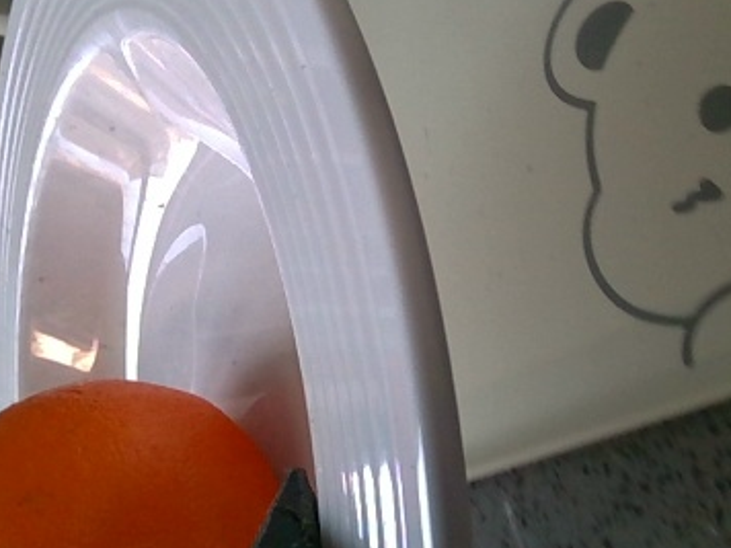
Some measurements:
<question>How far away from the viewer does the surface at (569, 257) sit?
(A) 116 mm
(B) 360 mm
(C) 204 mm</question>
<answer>C</answer>
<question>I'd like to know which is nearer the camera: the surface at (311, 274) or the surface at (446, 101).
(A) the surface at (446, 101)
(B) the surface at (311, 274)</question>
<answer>B</answer>
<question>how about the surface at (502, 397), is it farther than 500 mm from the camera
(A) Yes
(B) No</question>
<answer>B</answer>
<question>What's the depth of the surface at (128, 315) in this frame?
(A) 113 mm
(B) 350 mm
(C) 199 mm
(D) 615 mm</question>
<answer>C</answer>
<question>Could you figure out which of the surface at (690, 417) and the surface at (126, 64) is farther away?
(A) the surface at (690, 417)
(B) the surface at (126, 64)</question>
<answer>A</answer>
